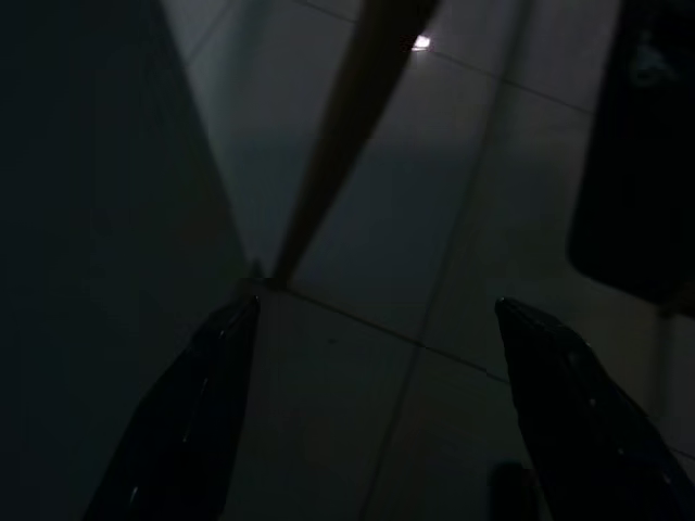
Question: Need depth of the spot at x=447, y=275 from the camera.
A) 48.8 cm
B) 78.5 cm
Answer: B)

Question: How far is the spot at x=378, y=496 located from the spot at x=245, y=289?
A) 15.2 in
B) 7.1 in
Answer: A)

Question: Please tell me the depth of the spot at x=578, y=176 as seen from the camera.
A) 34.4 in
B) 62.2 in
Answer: A)

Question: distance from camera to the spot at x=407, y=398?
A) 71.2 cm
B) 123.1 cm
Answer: A)

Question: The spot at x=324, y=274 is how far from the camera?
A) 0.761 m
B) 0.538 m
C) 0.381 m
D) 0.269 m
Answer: A)

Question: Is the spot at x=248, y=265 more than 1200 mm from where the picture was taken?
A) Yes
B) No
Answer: B)

